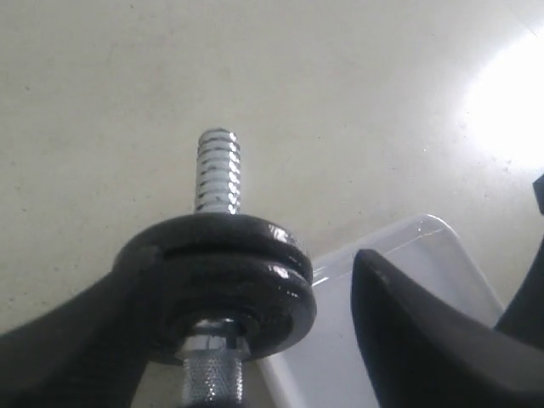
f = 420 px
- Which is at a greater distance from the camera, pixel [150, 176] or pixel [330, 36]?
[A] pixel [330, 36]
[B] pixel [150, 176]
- [A] pixel [330, 36]
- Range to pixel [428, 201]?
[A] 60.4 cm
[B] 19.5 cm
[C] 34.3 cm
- [C] 34.3 cm
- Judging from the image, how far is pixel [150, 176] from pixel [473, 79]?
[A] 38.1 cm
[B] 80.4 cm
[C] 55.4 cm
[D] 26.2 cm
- [A] 38.1 cm
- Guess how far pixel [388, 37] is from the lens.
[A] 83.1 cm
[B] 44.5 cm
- [B] 44.5 cm
